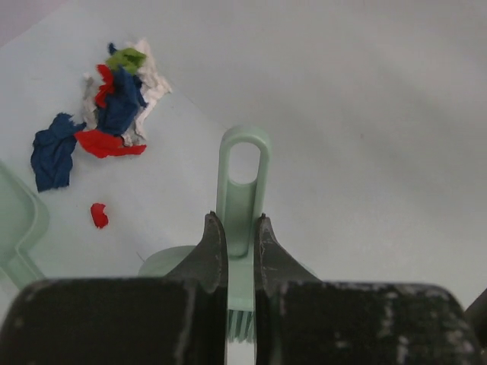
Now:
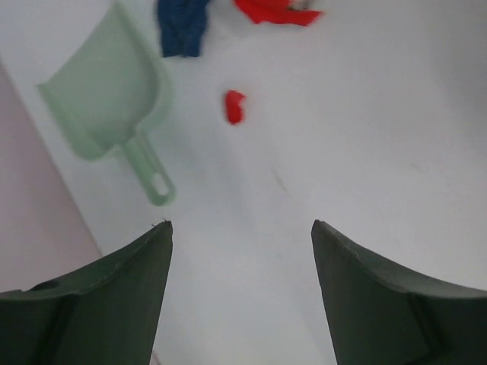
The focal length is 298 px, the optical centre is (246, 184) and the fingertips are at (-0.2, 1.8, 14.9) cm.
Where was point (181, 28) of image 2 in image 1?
[51, 170]
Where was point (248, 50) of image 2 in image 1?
[104, 175]
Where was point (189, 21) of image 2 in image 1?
[56, 165]
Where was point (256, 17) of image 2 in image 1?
[101, 155]
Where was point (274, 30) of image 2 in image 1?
[118, 160]
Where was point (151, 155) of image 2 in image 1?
[33, 268]
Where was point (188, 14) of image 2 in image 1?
[55, 160]
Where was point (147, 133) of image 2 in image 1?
[27, 251]
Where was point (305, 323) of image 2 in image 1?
out of view
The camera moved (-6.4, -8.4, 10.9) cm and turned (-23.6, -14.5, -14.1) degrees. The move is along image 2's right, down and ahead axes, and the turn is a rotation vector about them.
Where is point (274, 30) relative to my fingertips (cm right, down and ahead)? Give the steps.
Match in image 1: (118, 160)
Lens distortion: small
Corrected for the turn = (118, 160) rotated by (23.6, 14.5, 14.1) degrees = (215, 7)
Shift in x = 215 - 274 = -59 px
Pixels from centre = 215 - 246 = -31 px
Depth = (focal length · move right - pixels from centre · move ahead) / shift = (298 · (-6.4) - (-31) · 10.9) / (-59) = (-1907.2 - (-337.9)) / (-59) = -1569.3 / (-59) = 26.6 cm
Right of the camera ≈ 2.5 cm
Down from the camera ≈ -14.0 cm
From the fingertips = (right, down, depth) - fingertips = (2.5, -14.0, 26.6) - (-0.2, 1.8, 14.9) = (2.7, -15.8, 11.7) cm
Would closing now pinch that exact spot? no
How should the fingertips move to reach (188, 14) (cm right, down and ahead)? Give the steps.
Match in image 1: (55, 160)
Lens distortion: small
Corrected for the turn = (55, 160) rotated by (23.6, 14.5, 14.1) degrees = (155, -4)
Shift in x = 155 - 188 = -33 px
Pixels from centre = 155 - 246 = -91 px
Depth = (focal length · move right - pixels from centre · move ahead) / shift = (298 · (-6.4) - (-91) · 10.9) / (-33) = (-1907.2 - (-991.9)) / (-33) = -915.3 / (-33) = 27.7 cm
Right of the camera = (x - centre x) · depth / focal length = (188 - 246) · 27.7 / 298 = -5.4 cm
Down from the camera = (y - centre y) · depth / focal length = (14 - 184) · 27.7 / 298 = -15.8 cm
From the fingertips = (right, down, depth) - fingertips = (-5.4, -15.8, 27.7) - (-0.2, 1.8, 14.9) = (-5.2, -17.6, 12.8) cm
Would closing now pinch that exact spot? no
